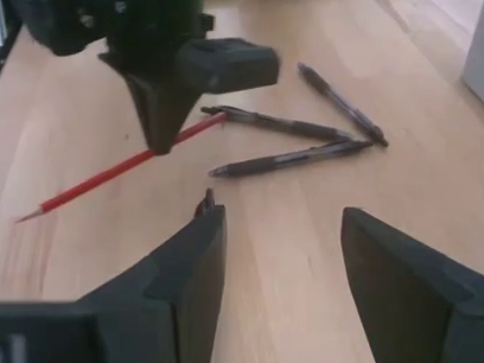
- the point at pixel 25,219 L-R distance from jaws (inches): left: 7
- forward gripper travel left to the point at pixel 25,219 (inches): 6
